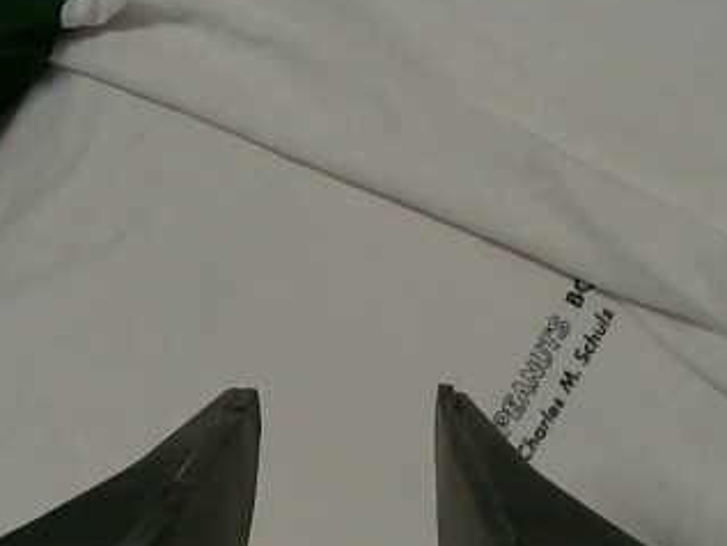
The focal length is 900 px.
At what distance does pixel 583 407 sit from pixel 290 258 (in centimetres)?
12.4

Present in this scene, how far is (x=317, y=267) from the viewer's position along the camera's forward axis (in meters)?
0.31

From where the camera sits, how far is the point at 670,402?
0.23 metres

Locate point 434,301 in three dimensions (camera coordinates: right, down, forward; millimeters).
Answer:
(22, 9, 277)

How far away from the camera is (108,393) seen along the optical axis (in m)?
0.36

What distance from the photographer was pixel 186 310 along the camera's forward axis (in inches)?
13.57

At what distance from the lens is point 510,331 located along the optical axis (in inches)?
10.18

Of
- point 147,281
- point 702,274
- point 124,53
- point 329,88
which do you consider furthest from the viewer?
point 124,53

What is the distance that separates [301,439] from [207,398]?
4.9 centimetres

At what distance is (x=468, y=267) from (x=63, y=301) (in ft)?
0.67

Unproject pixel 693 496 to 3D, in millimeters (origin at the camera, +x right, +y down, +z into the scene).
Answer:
(81, 55, 216)

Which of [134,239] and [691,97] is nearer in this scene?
[691,97]

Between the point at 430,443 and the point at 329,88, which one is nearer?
the point at 430,443

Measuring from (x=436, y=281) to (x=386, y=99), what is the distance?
6.8 cm

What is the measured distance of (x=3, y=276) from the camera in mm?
428

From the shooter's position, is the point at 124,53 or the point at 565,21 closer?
the point at 565,21

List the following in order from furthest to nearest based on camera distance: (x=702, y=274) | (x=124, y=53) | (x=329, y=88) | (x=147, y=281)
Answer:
1. (x=124, y=53)
2. (x=147, y=281)
3. (x=329, y=88)
4. (x=702, y=274)

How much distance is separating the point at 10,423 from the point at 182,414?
11.1 cm

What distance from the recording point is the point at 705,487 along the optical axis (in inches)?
8.45

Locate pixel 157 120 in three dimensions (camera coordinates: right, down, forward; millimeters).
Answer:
(-87, -64, 386)

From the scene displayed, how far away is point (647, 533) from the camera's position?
0.22m

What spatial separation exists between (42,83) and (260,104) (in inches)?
6.37

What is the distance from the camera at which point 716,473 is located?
21.4cm
